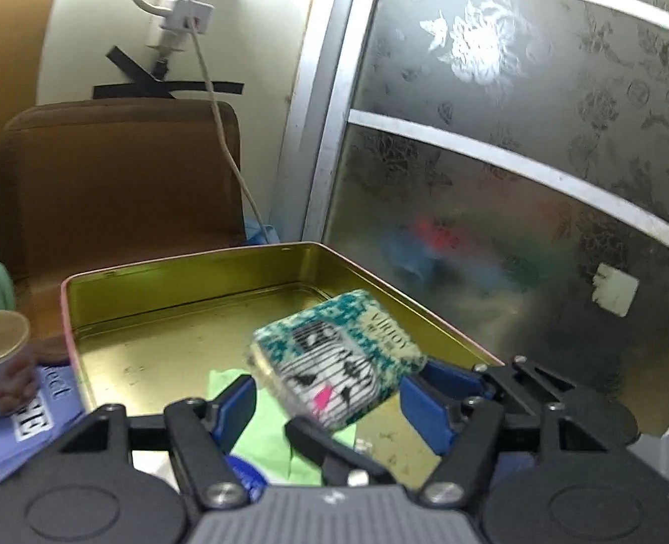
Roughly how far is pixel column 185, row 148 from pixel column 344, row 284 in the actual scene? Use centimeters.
The distance is about 27.5 cm.
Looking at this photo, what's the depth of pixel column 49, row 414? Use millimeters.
The depth is 210 mm.
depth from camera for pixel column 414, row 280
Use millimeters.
Looks like 563 mm.
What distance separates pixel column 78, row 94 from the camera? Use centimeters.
Its depth is about 33.1 cm.
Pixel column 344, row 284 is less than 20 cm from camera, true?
no
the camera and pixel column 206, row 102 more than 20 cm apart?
yes
